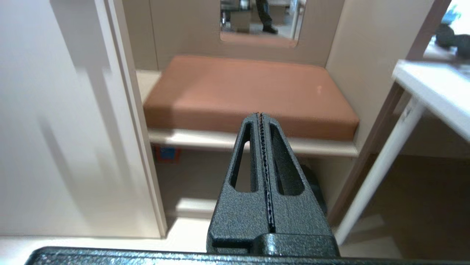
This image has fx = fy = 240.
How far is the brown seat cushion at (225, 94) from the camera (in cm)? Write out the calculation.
True span ≈ 68.1 cm
Edge pixels: (152, 90), (348, 103)
Span in pixels = √((348 - 152)² + (103 - 90)²) = 196 px
Depth = focal length · true span / span in pixels = 240 · 68.1 / 196 = 83.4 cm
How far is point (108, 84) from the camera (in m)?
0.529
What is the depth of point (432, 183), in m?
1.272
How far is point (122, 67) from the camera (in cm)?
51.3
